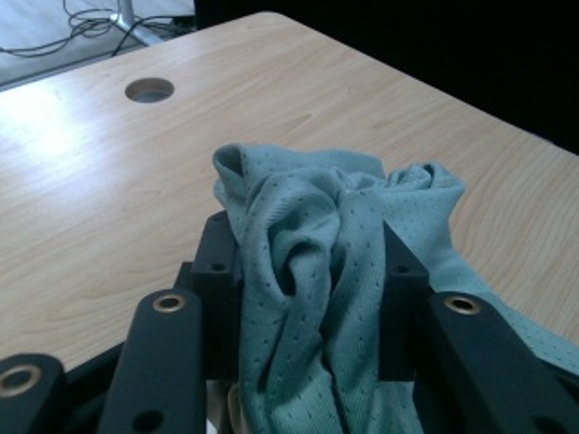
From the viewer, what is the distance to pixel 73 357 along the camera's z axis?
8.14 inches

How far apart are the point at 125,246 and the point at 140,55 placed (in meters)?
0.28

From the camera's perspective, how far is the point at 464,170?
0.35 meters

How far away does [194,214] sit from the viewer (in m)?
0.29

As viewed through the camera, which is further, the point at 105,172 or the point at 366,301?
the point at 105,172

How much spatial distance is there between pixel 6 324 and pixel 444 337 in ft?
0.80

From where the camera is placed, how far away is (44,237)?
257 mm

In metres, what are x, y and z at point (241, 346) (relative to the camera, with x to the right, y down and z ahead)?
(-0.010, 0.027, 0.080)

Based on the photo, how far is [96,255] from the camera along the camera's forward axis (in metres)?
0.25

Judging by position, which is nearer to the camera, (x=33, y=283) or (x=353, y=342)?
(x=353, y=342)

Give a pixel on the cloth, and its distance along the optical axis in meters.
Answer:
[310, 272], 0.080 meters

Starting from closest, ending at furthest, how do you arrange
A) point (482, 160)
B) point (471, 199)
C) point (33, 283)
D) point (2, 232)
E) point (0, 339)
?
point (0, 339) → point (33, 283) → point (2, 232) → point (471, 199) → point (482, 160)

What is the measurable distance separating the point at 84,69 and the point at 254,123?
0.21 m

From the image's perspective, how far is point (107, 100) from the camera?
14.68 inches

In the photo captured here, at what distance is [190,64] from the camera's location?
1.425 ft

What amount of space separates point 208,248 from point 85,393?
3.6 cm

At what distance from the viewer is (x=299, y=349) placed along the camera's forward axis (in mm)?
80

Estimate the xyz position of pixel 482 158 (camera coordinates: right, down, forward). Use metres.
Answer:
(0.174, -0.053, 0.370)
